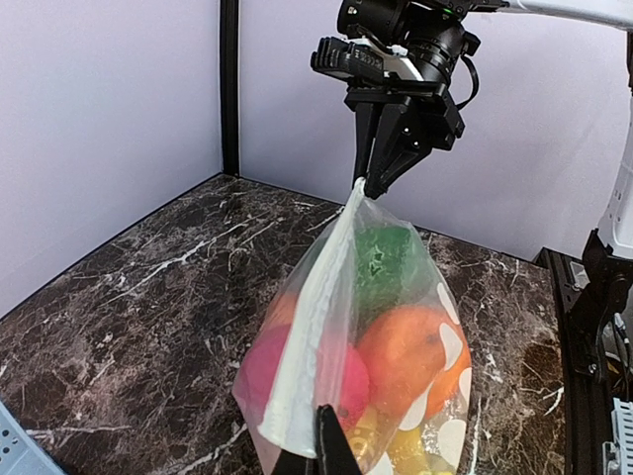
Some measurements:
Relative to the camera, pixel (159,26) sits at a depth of 0.486 m.
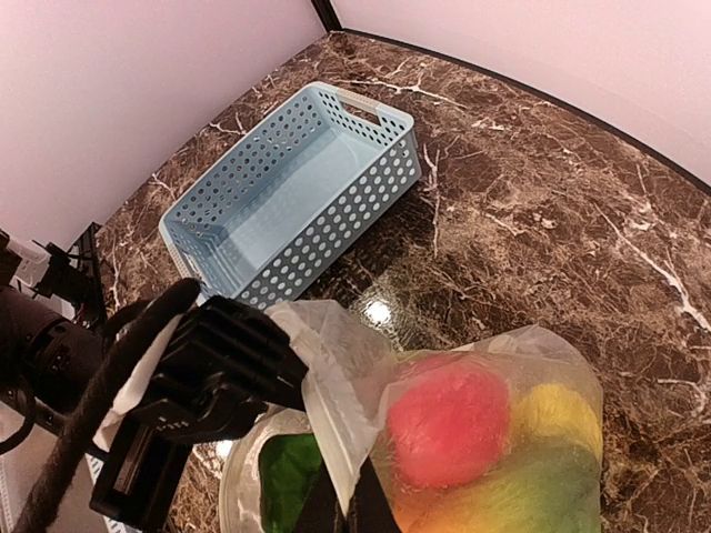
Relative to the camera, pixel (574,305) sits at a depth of 0.307 m.
